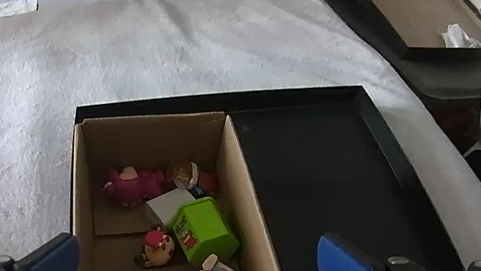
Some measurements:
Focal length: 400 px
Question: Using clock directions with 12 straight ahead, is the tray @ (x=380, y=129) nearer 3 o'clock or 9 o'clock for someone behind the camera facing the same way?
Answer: 3 o'clock

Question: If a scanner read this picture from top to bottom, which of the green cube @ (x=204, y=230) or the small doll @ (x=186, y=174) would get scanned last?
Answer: the green cube

